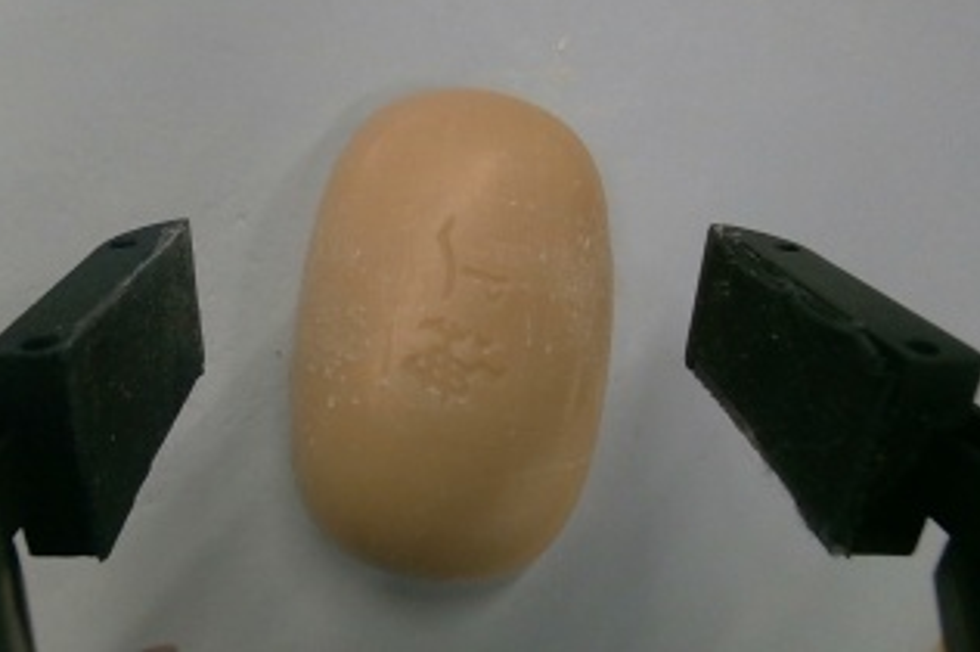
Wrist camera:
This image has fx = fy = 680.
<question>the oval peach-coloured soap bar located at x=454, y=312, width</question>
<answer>5.8 centimeters</answer>
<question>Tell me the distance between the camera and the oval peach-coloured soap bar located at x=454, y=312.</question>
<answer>11.6 centimeters</answer>
